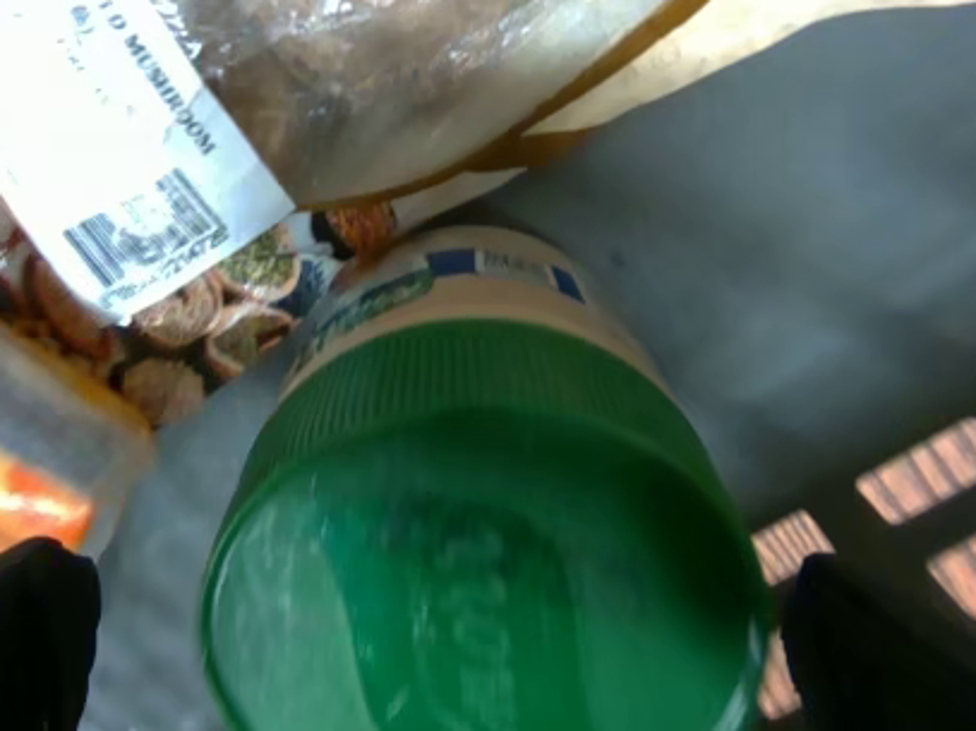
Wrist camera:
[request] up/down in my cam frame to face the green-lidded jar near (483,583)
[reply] up
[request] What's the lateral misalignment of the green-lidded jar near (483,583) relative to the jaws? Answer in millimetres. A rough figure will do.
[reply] 6 mm right
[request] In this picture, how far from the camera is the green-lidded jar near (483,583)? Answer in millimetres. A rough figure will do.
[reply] about 80 mm
